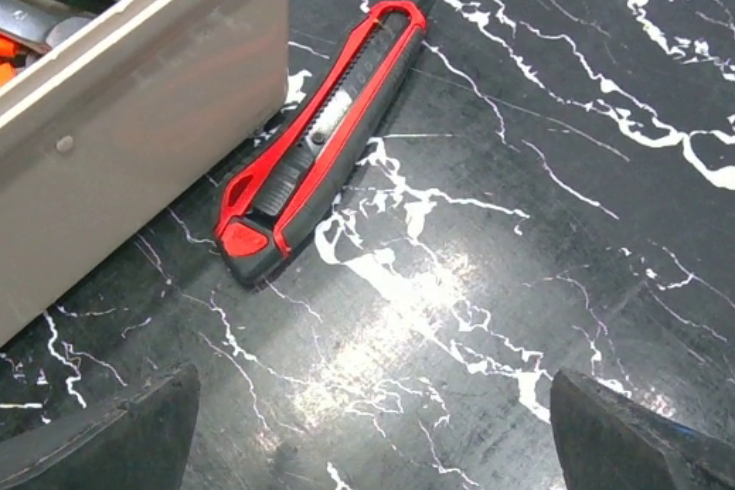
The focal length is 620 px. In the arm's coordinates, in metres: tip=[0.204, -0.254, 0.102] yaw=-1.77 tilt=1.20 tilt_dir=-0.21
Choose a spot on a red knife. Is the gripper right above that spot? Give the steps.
Red knife: pixel (325, 132)
Where the gripper would land: (368, 428)
Offset right in the picture ≈ -0.019 m
Offset up in the picture ≈ 0.121 m
Picture right, in the arm's axes = (cos(yaw), sin(yaw)) = (cos(-1.77), sin(-1.77)) = (-0.198, -0.980)
Picture up, in the arm's axes = (-sin(yaw), cos(yaw)) = (0.980, -0.198)
Move = offset right * picture right + offset up * picture up = -0.019 * (-0.198, -0.980) + 0.121 * (0.980, -0.198) = (0.122, -0.005) m
Goal = tip + move = (0.204, -0.254) + (0.122, -0.005) = (0.326, -0.259) m
Distance to move = sqrt(0.122^2 + (-0.005)^2) = 0.122 m
Lined up (within 0.02 m)? 0.122 >= 0.02, so no
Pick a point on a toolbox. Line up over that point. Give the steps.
Toolbox: pixel (34, 204)
Where the gripper would land: (368, 428)
Offset right in the picture ≈ -0.103 m
Offset up in the picture ≈ 0.059 m
Picture right, in the arm's axes = (cos(yaw), sin(yaw)) = (cos(-1.77), sin(-1.77)) = (-0.198, -0.980)
Picture up, in the arm's axes = (-sin(yaw), cos(yaw)) = (0.980, -0.198)
Move = offset right * picture right + offset up * picture up = -0.103 * (-0.198, -0.980) + 0.059 * (0.980, -0.198) = (0.078, 0.089) m
Goal = tip + move = (0.204, -0.254) + (0.078, 0.089) = (0.282, -0.165) m
Distance to move = sqrt(0.078^2 + 0.089^2) = 0.118 m
Lined up already (within 0.02 m)? 0.118 >= 0.02, so no
